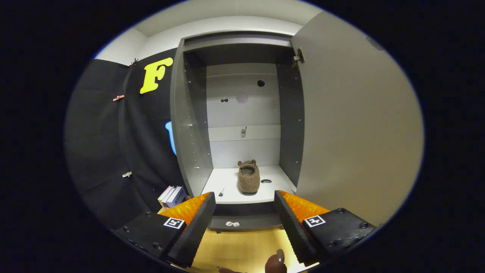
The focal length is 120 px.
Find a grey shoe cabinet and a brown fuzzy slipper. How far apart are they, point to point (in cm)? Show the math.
Grey shoe cabinet: at (191, 125), depth ~ 37.5 cm
Brown fuzzy slipper: at (249, 177), depth ~ 38.4 cm
Gap across the image ~ 27.0 cm
Depth gap = 38.4 - 37.5 = 0.9 cm
Distance = sqrt(gap across the image**2 + depth gap**2) = sqrt(27.0**2 + 0.9**2) = 27.0 cm
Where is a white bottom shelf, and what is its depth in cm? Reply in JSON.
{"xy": [227, 185], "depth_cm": 44.1}
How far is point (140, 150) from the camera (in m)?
0.655
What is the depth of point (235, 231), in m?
0.462
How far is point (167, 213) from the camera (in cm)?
8.0
